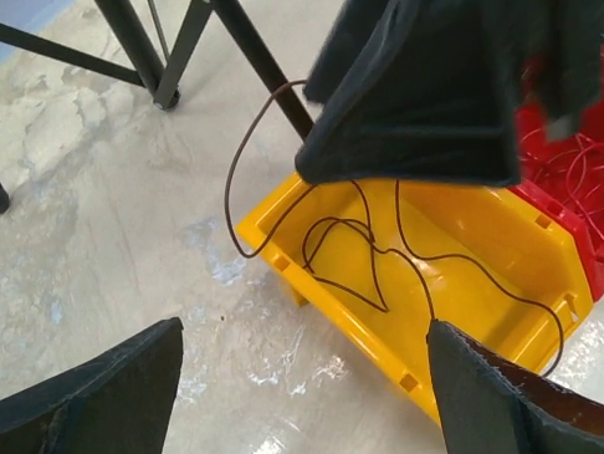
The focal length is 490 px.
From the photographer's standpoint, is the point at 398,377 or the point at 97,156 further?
the point at 97,156

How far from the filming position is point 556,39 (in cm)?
12.1

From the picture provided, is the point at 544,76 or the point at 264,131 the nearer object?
the point at 544,76

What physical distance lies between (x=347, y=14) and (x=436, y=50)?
0.063 meters

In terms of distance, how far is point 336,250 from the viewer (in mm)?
338

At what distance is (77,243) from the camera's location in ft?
1.192

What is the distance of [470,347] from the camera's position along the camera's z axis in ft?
0.367

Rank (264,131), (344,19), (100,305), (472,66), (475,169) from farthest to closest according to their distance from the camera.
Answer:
(264,131), (100,305), (344,19), (475,169), (472,66)

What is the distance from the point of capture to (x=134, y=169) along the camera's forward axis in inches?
15.06

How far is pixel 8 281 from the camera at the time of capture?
0.357 m

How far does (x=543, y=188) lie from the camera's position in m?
0.339

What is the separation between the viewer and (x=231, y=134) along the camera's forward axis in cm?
38.6

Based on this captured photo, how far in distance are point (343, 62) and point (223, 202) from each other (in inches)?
7.56

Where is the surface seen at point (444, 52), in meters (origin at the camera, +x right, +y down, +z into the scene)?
(0.038, -0.046, 0.128)

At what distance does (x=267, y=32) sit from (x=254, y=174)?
136 mm

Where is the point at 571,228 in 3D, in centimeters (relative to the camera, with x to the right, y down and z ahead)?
(14.3, 0.0, 24.9)

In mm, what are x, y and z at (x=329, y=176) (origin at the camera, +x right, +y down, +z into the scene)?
(10, -18, 177)

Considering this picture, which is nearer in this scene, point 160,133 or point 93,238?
point 93,238

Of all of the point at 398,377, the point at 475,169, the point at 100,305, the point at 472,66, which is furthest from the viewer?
the point at 100,305

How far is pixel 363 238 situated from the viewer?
340mm

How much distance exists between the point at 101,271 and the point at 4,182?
116mm

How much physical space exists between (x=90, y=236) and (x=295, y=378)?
18.4 cm

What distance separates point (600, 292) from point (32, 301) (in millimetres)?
376
